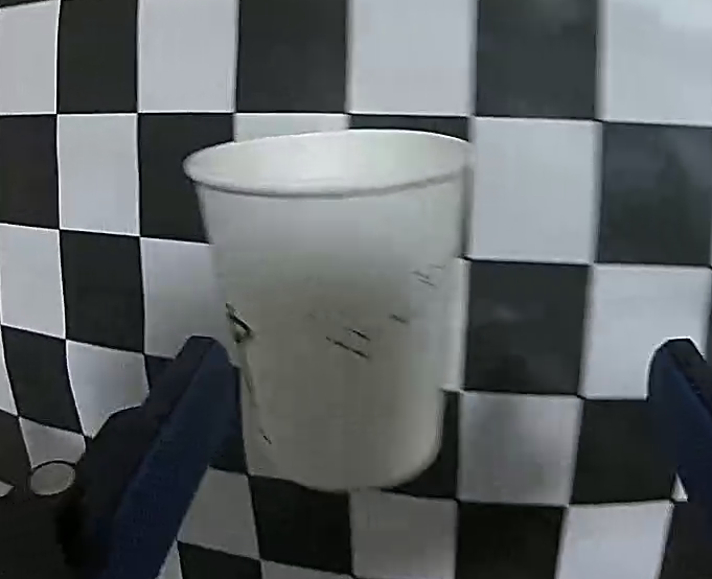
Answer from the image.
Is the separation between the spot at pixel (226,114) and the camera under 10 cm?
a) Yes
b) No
b

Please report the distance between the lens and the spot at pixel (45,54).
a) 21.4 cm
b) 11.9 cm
a

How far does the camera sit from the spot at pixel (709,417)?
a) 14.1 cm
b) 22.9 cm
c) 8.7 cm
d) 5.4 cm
c

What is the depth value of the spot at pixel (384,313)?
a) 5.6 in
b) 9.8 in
a

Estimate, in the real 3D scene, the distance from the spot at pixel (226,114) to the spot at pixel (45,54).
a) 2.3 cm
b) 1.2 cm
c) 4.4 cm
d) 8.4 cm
d

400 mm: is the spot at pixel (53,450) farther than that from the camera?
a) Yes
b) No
b

